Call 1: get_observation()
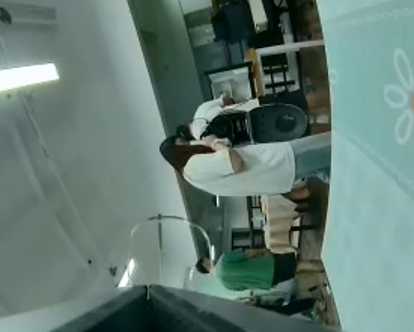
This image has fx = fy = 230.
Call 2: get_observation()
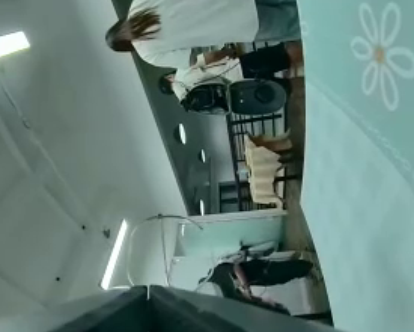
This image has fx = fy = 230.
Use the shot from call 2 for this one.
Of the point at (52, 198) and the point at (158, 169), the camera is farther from the point at (158, 169).
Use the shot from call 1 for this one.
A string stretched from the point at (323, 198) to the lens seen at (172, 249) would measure 299 centimeters.
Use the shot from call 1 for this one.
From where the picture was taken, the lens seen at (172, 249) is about 443 centimeters away.
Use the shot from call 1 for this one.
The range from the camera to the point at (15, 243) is 205 centimeters.
